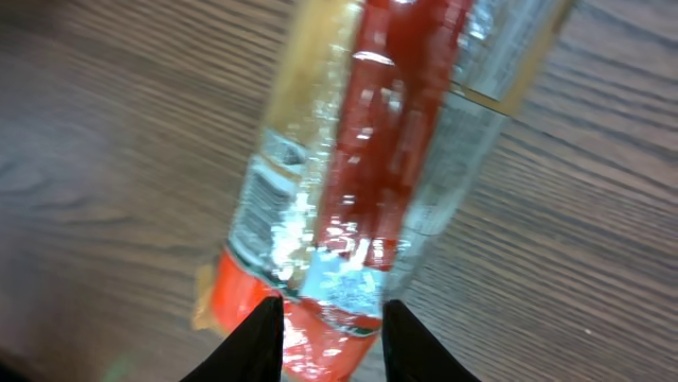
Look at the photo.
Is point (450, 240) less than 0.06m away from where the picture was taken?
nope
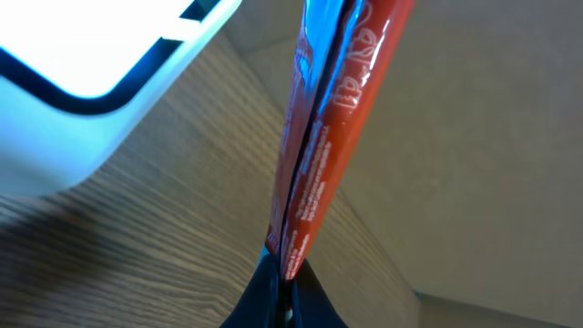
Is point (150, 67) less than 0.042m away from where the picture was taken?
nope
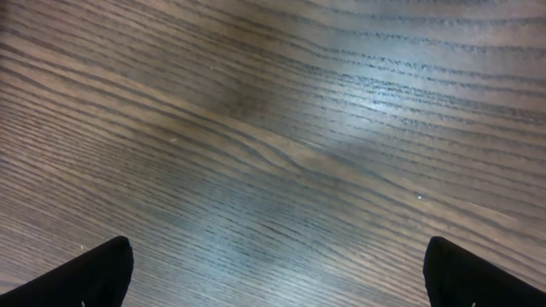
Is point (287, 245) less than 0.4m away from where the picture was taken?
yep
